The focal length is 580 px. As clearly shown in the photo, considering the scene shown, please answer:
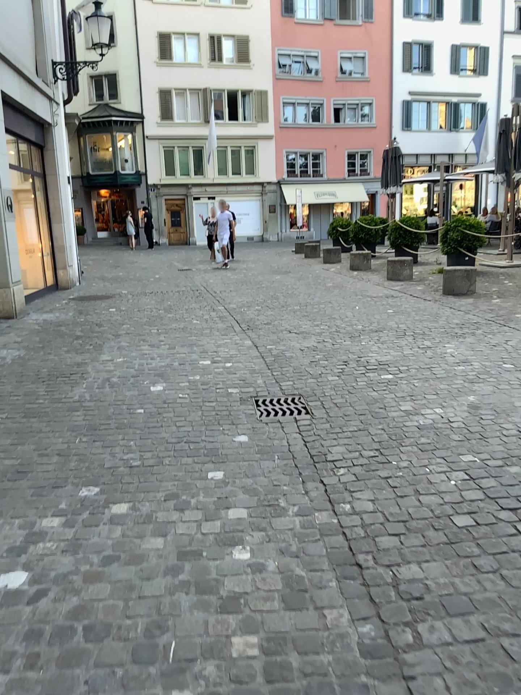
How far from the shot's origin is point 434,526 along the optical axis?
2416 millimetres

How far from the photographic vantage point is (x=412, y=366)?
15.9 feet

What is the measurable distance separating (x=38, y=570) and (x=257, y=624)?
91 centimetres

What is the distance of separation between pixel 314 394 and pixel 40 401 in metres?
2.03

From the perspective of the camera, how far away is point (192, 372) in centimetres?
497

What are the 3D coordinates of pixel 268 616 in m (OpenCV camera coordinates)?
(0.03, 0.91, 1.91)

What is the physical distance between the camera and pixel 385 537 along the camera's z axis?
7.75 feet

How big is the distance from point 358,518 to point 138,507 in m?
1.00

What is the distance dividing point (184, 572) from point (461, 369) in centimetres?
328

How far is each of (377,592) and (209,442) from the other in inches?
63.7

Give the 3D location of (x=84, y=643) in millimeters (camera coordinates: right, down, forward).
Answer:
(-544, 941, 1790)

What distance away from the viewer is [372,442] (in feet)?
11.0

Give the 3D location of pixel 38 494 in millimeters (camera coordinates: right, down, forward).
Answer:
(-1085, 756, 2828)

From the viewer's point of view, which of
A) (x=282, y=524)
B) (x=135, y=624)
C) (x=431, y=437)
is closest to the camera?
(x=135, y=624)

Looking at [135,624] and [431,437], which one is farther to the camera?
[431,437]

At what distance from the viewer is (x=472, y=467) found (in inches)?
116

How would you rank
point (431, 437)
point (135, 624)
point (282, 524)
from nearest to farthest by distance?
1. point (135, 624)
2. point (282, 524)
3. point (431, 437)

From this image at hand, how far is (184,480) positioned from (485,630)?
62.5 inches

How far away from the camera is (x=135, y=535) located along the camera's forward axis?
2.44 m

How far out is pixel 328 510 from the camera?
8.55 feet

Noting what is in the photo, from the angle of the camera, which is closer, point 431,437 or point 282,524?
point 282,524

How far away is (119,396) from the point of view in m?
4.36
